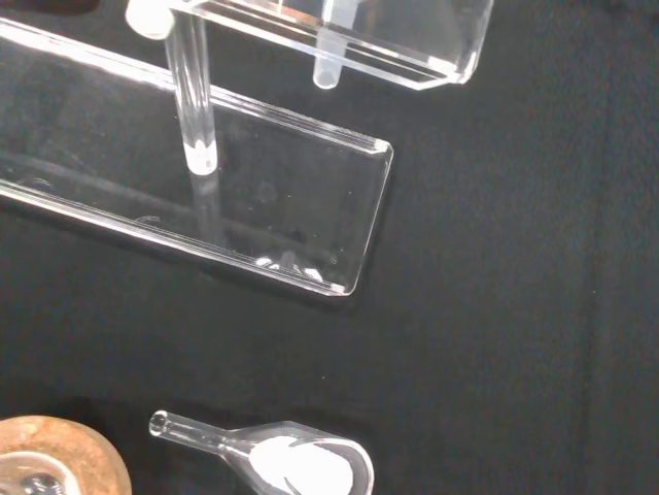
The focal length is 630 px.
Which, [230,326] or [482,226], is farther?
[482,226]

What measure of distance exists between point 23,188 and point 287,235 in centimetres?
13.7

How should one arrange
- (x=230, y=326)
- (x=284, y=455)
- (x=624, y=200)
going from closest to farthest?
(x=284, y=455) → (x=230, y=326) → (x=624, y=200)

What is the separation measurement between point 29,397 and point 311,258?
149 mm

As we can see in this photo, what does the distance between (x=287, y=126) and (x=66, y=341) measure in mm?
163

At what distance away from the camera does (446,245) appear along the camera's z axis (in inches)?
13.70

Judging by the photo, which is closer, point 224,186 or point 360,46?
point 360,46

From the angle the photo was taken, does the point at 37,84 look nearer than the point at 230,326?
No

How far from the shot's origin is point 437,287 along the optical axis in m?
0.34

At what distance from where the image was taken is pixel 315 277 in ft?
1.09

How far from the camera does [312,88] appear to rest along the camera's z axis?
370 mm

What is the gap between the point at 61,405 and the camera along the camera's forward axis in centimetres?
29.5

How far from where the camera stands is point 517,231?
0.36 metres

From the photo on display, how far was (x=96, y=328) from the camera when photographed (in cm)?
30.8

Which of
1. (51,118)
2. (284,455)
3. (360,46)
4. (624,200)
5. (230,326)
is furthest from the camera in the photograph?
(624,200)

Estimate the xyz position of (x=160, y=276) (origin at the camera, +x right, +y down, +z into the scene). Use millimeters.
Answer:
(-88, 14, 321)

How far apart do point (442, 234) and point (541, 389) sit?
96 mm

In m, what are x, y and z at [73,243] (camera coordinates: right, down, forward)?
(-0.131, -0.002, 0.320)

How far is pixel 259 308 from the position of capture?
1.057 feet

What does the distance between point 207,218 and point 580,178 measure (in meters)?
0.22

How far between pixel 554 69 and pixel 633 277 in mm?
139

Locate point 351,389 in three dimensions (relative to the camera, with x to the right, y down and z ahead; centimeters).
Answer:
(0.9, 7.0, 31.5)

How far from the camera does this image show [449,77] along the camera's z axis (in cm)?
16.6
